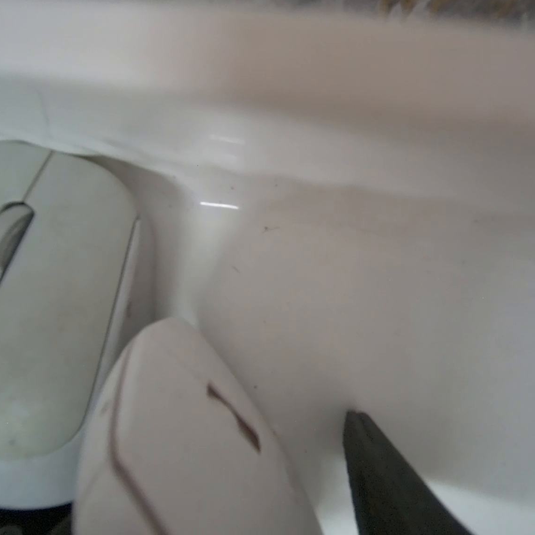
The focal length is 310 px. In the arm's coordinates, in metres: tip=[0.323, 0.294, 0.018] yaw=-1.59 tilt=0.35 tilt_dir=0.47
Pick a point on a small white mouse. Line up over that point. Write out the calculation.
Small white mouse: pixel (11, 302)
Where the gripper would land: (268, 418)
Offset right in the image ≈ -0.052 m
Offset up in the image ≈ 0.043 m
Image right, in the arm's axes = (cos(yaw), sin(yaw)) = (cos(-1.59), sin(-1.59)) = (-0.019, -1.000)
Image up, in the arm's axes = (-sin(yaw), cos(yaw)) = (1.000, -0.019)
Move = offset right × image right + offset up × image up = -0.052 × (-0.019, -1.000) + 0.043 × (1.000, -0.019) = (0.044, 0.051) m
Target = tip + move = (0.323, 0.294) + (0.044, 0.051) = (0.367, 0.345) m
Distance to move = √(0.044² + 0.051²) = 0.067 m
Already lined up (within 0.02 m)? 0.067 ≥ 0.02, so no
